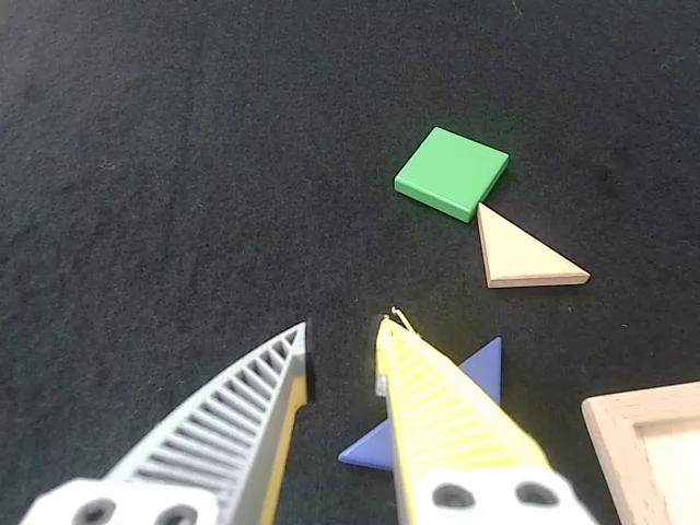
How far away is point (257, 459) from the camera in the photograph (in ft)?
0.272

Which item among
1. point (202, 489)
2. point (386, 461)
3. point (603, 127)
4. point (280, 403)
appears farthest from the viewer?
point (603, 127)

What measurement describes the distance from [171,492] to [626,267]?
17.5cm

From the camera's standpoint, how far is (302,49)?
0.268 m

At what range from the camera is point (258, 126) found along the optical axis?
0.794ft

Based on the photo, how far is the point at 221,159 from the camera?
0.234 m

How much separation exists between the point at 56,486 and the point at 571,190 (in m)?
0.218

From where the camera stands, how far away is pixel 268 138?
23.7 cm

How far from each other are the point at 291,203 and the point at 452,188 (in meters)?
0.068

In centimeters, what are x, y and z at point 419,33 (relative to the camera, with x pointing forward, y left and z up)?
(26.5, -4.3, 11.8)

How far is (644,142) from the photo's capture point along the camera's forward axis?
0.212 m

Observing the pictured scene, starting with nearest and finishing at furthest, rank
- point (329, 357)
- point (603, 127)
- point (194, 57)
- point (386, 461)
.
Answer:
point (386, 461) < point (329, 357) < point (603, 127) < point (194, 57)

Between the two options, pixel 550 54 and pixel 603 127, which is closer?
pixel 603 127

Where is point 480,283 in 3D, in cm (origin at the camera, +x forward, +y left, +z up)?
(18.7, -5.3, -1.0)

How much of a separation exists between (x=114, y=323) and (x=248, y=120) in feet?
0.373

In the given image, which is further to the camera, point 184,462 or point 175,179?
point 175,179

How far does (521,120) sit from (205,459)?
0.661 ft

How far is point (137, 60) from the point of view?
0.279 meters

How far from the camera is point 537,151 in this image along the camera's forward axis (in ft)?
0.708

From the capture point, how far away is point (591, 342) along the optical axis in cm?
17.1

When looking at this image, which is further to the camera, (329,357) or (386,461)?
(329,357)

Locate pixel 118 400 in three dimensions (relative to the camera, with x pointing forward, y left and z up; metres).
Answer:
(0.178, 0.078, -0.051)

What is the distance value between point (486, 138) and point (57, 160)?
20.4 centimetres
